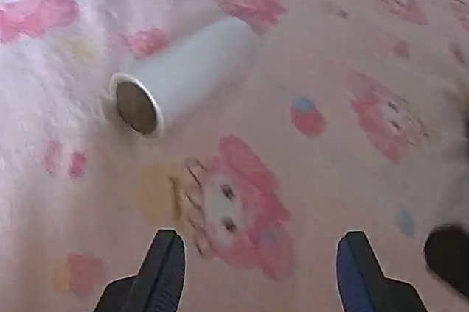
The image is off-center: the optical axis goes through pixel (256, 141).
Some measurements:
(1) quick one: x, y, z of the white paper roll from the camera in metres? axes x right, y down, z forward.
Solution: -0.044, -0.031, 0.264
